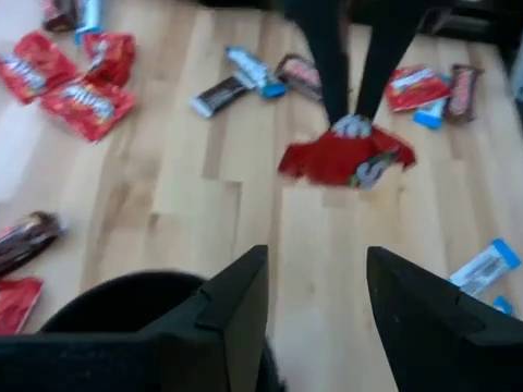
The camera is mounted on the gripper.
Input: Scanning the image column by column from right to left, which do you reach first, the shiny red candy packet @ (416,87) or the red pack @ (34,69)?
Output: the shiny red candy packet
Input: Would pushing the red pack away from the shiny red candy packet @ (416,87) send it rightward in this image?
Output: no
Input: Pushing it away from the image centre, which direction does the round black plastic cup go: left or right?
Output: left
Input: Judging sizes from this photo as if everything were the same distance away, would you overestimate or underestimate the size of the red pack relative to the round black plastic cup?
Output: underestimate
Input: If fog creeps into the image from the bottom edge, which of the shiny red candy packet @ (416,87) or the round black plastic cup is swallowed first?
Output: the round black plastic cup
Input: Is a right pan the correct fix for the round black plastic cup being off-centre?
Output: no
